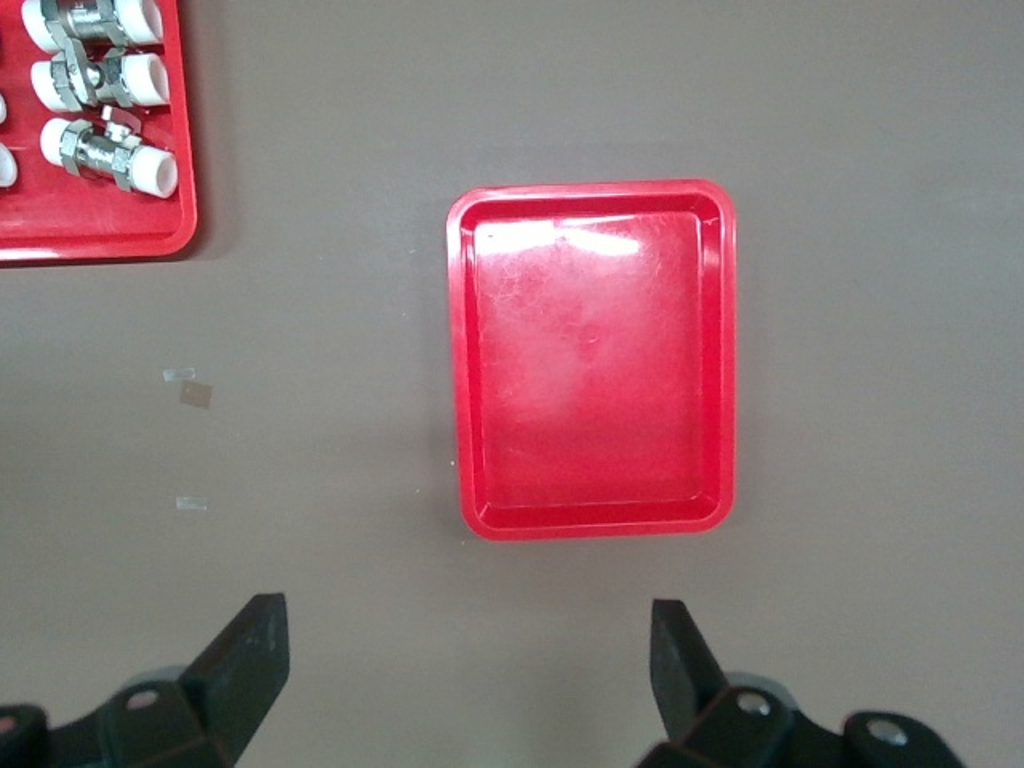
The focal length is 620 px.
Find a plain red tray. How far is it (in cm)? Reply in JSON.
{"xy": [592, 288], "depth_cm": 59.9}
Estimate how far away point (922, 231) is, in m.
0.59
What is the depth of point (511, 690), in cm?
65.3
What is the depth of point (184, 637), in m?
0.64
